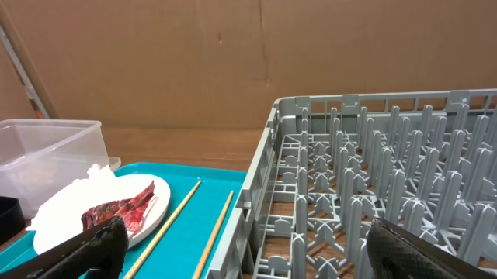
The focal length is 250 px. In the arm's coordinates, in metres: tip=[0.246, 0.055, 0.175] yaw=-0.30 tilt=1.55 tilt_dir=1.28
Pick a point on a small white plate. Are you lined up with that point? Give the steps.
Small white plate: at (56, 232)
Where the gripper would land if lowered vertically: below the picture
Offset right in the picture: about -0.285 m
Offset up in the picture: about 0.182 m
Picture right, in the arm's axes = (cos(yaw), sin(yaw)) = (cos(-0.30), sin(-0.30)) = (0.955, -0.296)
Picture up, in the arm's axes = (-sin(yaw), cos(yaw)) = (0.296, 0.955)
Move = offset right * picture right + offset up * picture up = -0.285 * (0.955, -0.296) + 0.182 * (0.296, 0.955) = (-0.218, 0.258) m
New position = tip + move = (0.246, 0.055) + (-0.218, 0.258) = (0.028, 0.313) m
Distance to move = sqrt((-0.218)^2 + 0.258^2) = 0.338 m
Lined up (within 0.02 m)? 0.338 >= 0.02, so no
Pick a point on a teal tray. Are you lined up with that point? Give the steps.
Teal tray: at (172, 262)
Where the gripper would land if lowered vertically: below the picture
Offset right in the picture: about -0.111 m
Offset up in the picture: about 0.137 m
Picture right, in the arm's axes = (cos(yaw), sin(yaw)) = (cos(-0.30), sin(-0.30)) = (0.955, -0.296)
Picture up, in the arm's axes = (-sin(yaw), cos(yaw)) = (0.296, 0.955)
Move = offset right * picture right + offset up * picture up = -0.111 * (0.955, -0.296) + 0.137 * (0.296, 0.955) = (-0.065, 0.164) m
New position = tip + move = (0.246, 0.055) + (-0.065, 0.164) = (0.181, 0.219) m
Distance to move = sqrt((-0.065)^2 + 0.164^2) = 0.176 m
Lined up (within 0.02 m)? 0.176 >= 0.02, so no
